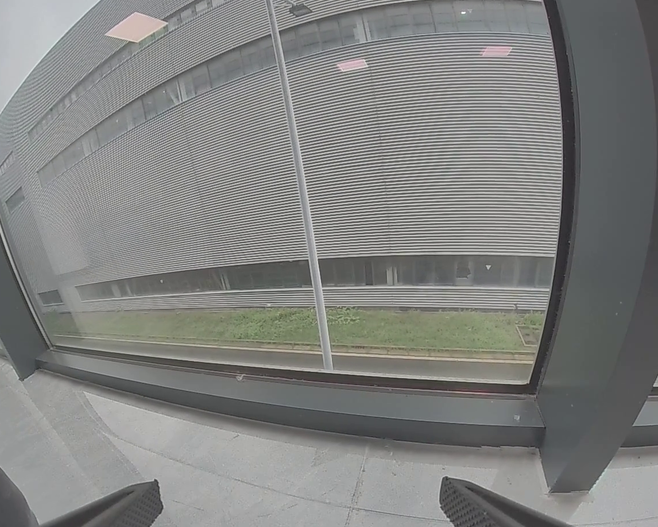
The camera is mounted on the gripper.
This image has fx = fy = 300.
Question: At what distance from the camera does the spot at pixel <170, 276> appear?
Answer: Estimated at 0.485 meters.

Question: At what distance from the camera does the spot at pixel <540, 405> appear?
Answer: Estimated at 0.320 meters.

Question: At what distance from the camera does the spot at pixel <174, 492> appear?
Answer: Estimated at 0.274 meters.

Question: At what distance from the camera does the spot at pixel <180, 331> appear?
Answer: Estimated at 0.512 meters.

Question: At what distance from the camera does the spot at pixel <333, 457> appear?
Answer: Estimated at 0.315 meters.

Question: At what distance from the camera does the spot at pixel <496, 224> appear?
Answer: Estimated at 0.335 meters.

